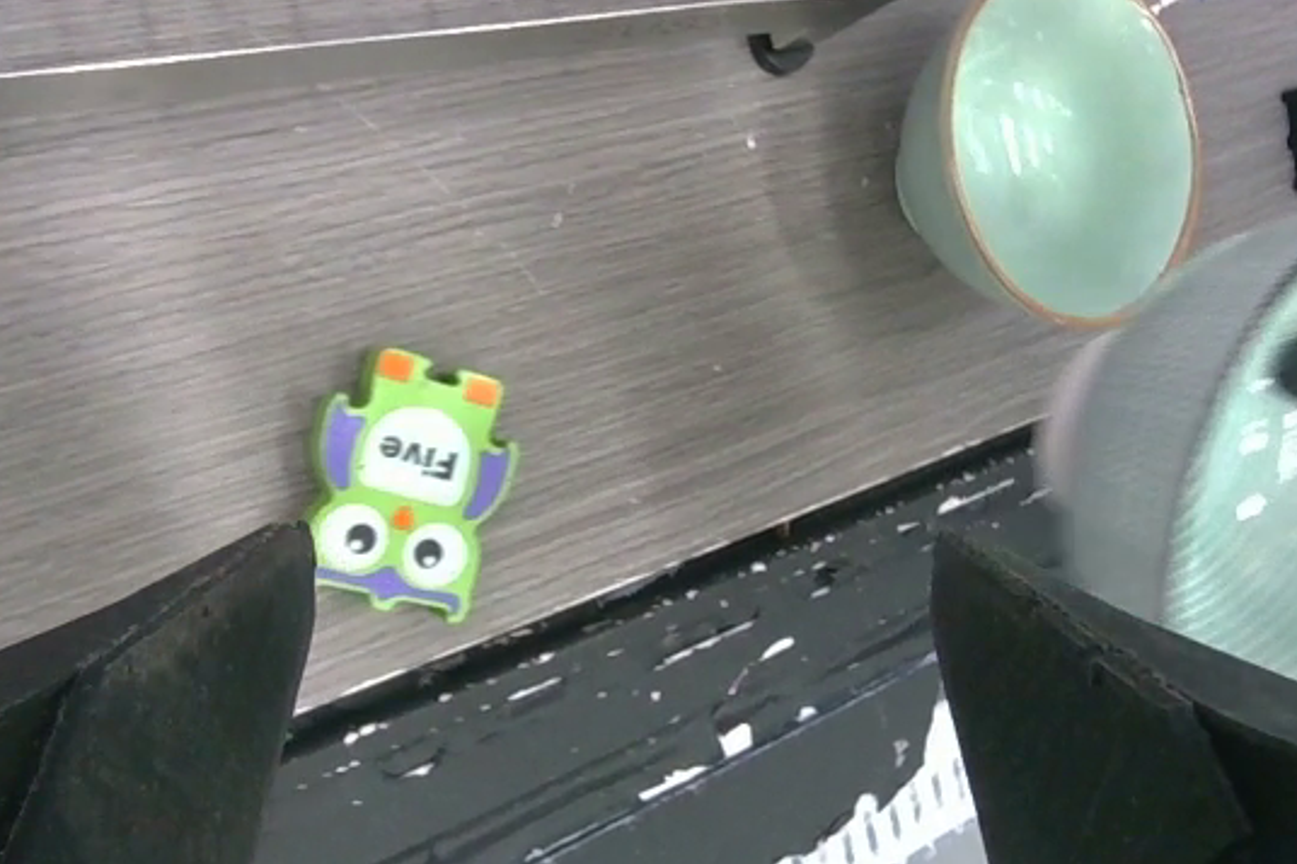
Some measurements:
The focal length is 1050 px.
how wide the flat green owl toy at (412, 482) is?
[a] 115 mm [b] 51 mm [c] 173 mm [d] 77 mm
b
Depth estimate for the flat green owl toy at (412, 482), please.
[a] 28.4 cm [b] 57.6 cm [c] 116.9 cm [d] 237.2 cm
a
